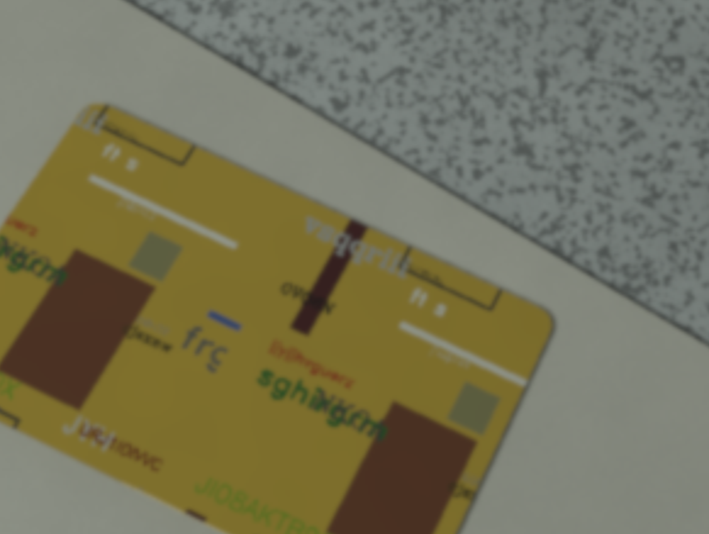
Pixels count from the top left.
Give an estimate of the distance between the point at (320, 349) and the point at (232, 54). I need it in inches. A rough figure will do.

Estimated: 2 inches.

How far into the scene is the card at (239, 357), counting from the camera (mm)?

Approximately 180 millimetres.

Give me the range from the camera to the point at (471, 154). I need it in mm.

Close to 197 millimetres.

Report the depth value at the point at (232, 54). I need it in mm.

204 millimetres from the camera.

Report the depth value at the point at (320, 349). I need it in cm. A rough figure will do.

The depth is 18 centimetres.

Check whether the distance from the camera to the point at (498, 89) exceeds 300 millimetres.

no

